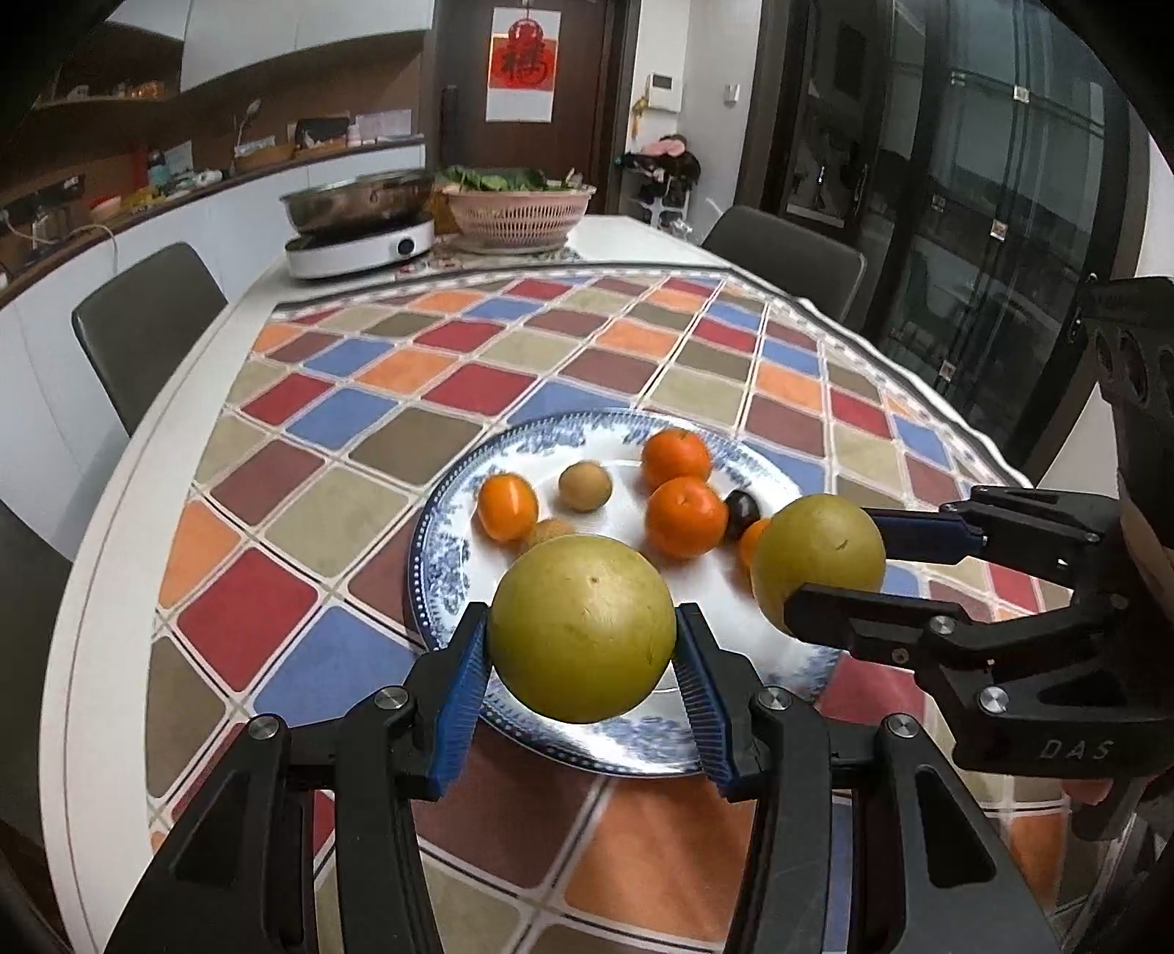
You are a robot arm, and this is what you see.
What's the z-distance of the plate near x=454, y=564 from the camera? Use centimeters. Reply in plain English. That's 20.1 cm.
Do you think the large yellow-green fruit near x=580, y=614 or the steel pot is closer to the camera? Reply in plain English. The large yellow-green fruit is closer.
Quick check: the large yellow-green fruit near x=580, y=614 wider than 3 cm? Yes
